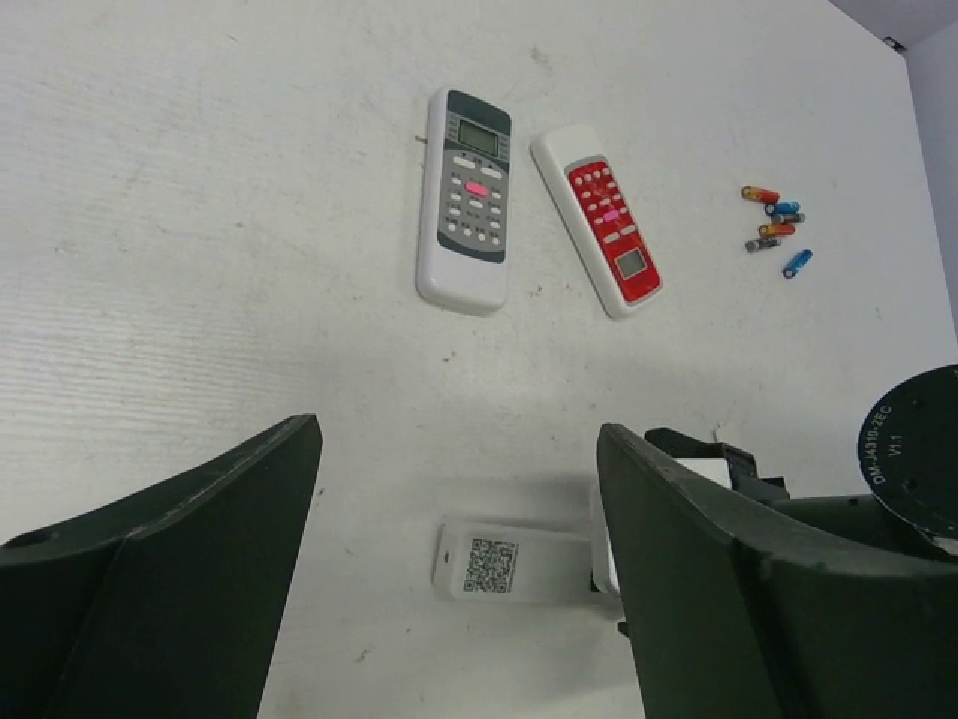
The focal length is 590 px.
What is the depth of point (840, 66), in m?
0.668
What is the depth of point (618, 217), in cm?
39.9
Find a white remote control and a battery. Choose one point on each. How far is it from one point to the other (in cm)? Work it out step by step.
White remote control: pixel (460, 270), depth ≈ 32.6 cm
Battery: pixel (800, 261), depth ≈ 52.8 cm
Gap in the image plane ≈ 30.5 cm
Depth gap = 52.8 - 32.6 = 20.2 cm
Straight-line distance = √(gap in the image plane² + depth gap²) = √(30.5² + 20.2²) = 36.6 cm
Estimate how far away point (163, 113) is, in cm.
27.2
